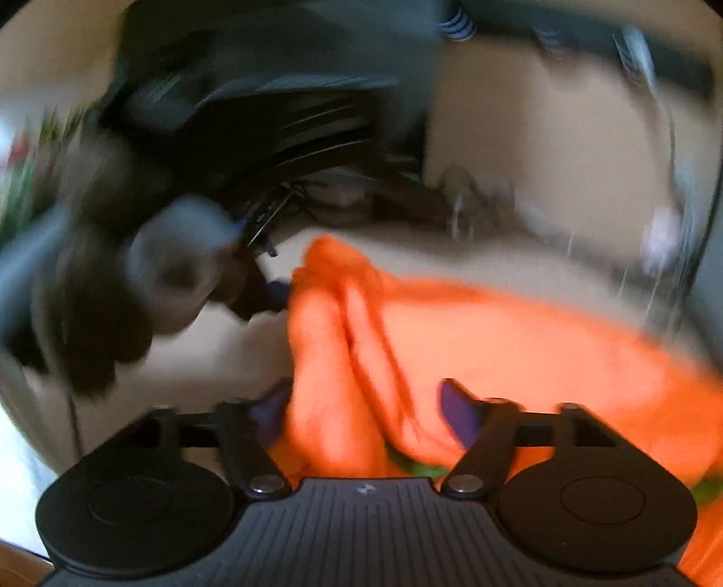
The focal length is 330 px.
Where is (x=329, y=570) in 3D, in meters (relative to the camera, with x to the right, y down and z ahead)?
(-0.005, 0.035, 0.038)

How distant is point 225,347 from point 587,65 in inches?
22.19

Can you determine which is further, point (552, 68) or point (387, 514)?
point (552, 68)

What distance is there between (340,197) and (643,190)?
0.469m

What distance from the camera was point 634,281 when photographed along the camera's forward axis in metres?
0.369

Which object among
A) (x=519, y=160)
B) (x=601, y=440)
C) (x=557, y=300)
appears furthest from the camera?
(x=519, y=160)

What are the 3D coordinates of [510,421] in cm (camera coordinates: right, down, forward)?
(3.9, 2.9, 8.3)

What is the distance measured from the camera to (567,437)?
2.77 inches

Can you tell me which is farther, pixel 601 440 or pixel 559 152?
pixel 559 152

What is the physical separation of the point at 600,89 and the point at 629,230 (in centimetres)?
21.4

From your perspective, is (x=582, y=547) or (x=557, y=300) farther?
(x=557, y=300)

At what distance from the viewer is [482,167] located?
1.539ft

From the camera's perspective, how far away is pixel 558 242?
45.0 centimetres

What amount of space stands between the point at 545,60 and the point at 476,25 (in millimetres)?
109

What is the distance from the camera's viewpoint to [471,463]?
6.5 cm

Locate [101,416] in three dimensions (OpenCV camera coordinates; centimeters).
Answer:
(-19.4, 7.7, 19.6)

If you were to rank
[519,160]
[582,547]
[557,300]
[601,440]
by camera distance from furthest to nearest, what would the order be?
[519,160]
[557,300]
[601,440]
[582,547]

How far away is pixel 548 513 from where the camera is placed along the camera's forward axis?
46 mm

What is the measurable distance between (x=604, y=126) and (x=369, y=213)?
38.7cm

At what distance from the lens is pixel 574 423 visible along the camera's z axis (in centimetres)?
7.7

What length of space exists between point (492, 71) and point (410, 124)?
0.722ft

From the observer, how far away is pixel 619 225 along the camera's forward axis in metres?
0.406

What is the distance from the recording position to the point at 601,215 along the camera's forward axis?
0.415m
